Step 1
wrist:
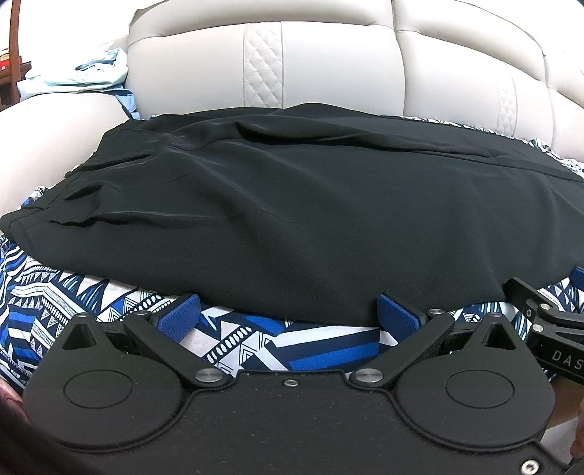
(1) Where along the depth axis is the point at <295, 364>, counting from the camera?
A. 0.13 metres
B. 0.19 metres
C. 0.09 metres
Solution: A
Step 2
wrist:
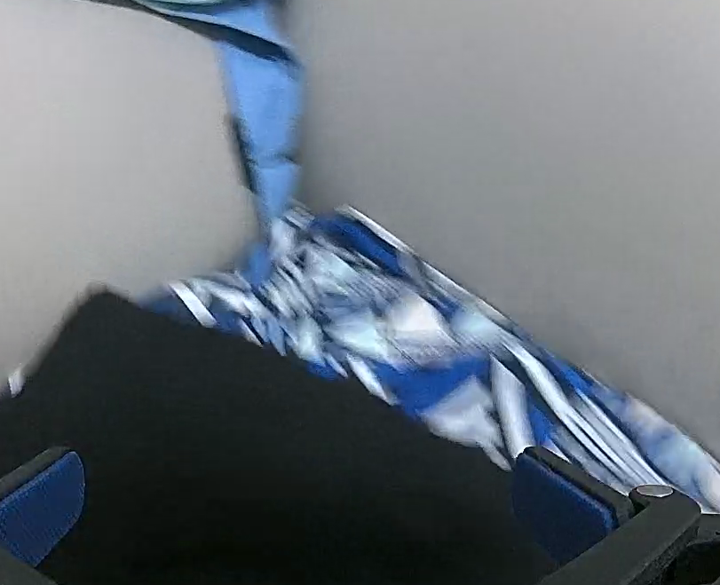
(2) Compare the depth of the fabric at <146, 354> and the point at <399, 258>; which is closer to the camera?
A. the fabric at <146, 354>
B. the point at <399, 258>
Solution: A
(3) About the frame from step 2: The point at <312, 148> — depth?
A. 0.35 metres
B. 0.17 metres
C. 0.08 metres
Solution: A
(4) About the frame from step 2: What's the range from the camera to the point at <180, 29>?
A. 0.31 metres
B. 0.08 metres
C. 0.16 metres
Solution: A
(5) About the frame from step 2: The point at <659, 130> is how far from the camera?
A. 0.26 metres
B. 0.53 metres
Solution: A
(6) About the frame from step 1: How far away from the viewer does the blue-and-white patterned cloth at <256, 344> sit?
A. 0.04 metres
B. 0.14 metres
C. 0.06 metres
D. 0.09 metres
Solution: B
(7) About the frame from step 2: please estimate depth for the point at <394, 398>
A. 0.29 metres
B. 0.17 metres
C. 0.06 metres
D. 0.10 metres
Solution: A
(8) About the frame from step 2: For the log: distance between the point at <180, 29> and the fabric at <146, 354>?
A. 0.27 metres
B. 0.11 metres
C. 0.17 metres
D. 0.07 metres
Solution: C
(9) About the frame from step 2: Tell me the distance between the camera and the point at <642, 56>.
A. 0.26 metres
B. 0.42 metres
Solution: A
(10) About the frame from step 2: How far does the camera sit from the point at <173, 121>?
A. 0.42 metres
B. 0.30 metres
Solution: B
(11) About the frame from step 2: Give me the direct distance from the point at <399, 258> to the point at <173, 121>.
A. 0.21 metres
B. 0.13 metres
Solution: B
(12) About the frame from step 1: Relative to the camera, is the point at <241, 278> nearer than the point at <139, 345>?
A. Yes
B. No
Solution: B
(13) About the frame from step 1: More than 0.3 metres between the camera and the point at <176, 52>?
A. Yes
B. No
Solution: A
